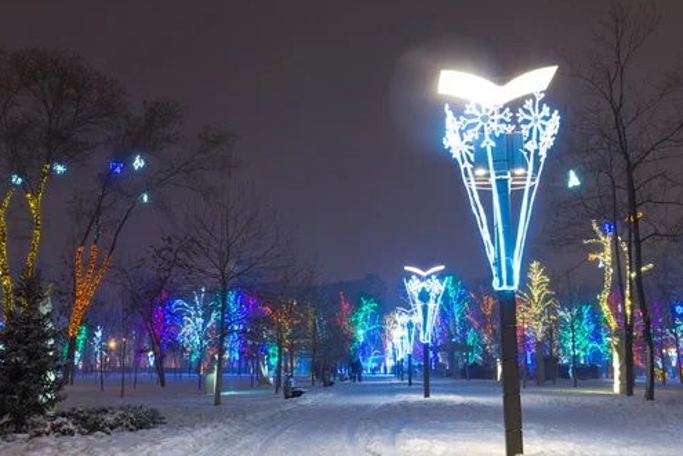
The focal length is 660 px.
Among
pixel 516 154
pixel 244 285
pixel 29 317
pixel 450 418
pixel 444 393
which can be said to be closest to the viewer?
pixel 516 154

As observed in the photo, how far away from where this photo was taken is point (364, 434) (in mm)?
15028

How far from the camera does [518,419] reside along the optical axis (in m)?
10.7

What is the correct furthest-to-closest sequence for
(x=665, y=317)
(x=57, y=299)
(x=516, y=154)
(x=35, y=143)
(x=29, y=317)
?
(x=665, y=317) > (x=57, y=299) > (x=35, y=143) > (x=29, y=317) > (x=516, y=154)

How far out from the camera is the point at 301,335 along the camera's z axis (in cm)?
4536

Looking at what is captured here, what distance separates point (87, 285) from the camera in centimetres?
2743

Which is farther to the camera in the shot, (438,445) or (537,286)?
(537,286)

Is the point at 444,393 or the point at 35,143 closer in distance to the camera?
the point at 35,143

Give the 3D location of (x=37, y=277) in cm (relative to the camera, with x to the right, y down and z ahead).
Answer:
(-746, 121, 1613)

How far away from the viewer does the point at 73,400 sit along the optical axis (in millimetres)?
27113

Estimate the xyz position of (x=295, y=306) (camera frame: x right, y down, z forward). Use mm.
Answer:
(-2881, 4922, 41900)

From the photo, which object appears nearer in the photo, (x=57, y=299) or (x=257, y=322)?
(x=257, y=322)

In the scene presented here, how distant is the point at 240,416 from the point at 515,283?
11663 millimetres

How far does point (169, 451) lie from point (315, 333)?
3652 centimetres

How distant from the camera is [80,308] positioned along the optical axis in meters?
26.8

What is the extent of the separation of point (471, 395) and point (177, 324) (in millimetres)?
27572

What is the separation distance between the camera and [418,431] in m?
15.1

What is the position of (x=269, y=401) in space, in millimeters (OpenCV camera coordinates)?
(-3009, 7252, 27795)

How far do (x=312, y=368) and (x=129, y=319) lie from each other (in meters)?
14.5

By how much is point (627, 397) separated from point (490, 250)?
67.3 ft

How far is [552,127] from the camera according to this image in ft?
38.7

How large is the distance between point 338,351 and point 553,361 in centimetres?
1909

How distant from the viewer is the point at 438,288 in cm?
4103
